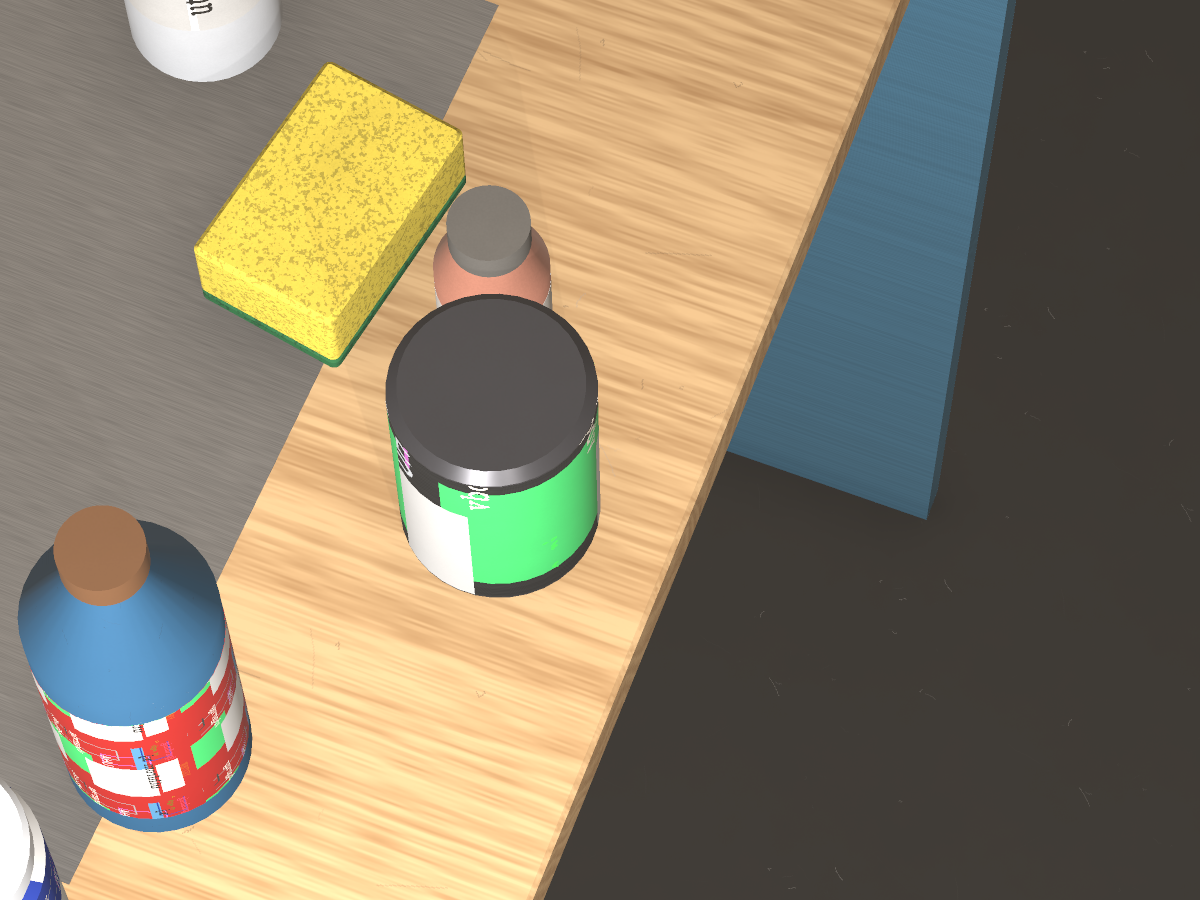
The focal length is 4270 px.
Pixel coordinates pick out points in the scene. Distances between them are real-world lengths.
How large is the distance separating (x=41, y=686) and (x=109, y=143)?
28.9cm

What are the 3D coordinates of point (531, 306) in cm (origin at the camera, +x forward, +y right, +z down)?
(149.1, -2.4, -5.0)

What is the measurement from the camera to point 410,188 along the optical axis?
1.59 metres

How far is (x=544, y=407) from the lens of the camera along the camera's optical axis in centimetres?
147.6

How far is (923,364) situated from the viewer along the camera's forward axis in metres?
2.34

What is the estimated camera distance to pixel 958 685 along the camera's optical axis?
248.2 centimetres

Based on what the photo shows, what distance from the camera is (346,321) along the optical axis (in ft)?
5.19

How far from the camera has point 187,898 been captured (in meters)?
1.52

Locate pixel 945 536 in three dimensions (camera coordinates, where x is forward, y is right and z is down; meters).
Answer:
(2.520, 0.204, 0.051)

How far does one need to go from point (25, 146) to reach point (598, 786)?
2.952ft

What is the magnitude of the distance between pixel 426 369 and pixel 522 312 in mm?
40

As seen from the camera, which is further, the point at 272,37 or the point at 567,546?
the point at 272,37

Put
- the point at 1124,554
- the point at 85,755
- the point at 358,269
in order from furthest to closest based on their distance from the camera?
the point at 1124,554
the point at 358,269
the point at 85,755

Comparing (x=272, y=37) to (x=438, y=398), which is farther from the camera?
(x=272, y=37)

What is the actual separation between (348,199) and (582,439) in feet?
0.55

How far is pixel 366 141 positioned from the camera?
1597 millimetres

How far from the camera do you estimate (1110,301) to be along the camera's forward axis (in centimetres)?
258.1
